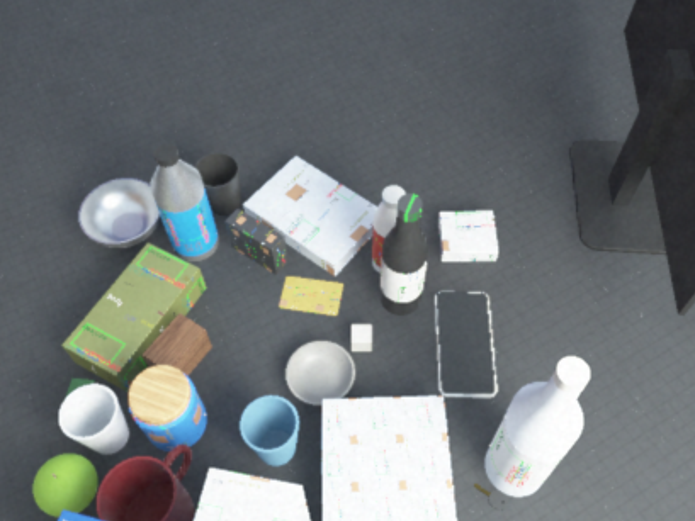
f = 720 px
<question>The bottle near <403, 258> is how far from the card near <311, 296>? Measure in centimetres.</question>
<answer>20 cm</answer>
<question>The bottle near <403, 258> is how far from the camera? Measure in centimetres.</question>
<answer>92 cm</answer>
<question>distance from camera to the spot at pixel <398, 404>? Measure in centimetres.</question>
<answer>91 cm</answer>
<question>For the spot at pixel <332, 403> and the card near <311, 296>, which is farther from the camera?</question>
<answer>the card near <311, 296></answer>
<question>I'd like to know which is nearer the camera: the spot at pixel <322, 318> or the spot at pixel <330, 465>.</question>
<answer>the spot at pixel <330, 465></answer>
